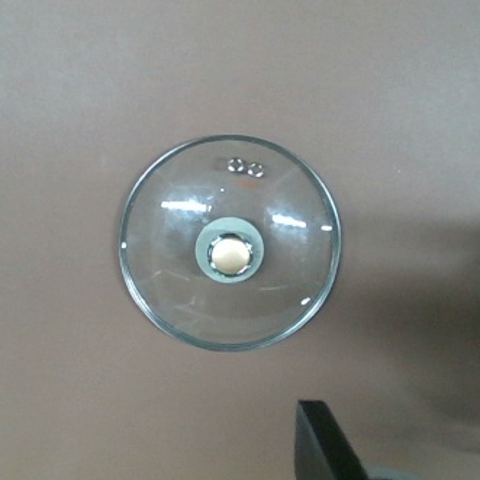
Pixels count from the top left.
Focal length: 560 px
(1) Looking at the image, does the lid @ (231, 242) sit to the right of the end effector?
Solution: yes
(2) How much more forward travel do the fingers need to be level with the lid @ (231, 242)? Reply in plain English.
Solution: Ignoring sideways offset, the lid @ (231, 242) is ahead of the fingertips along the gripper's pointing direction by 15.8 in.
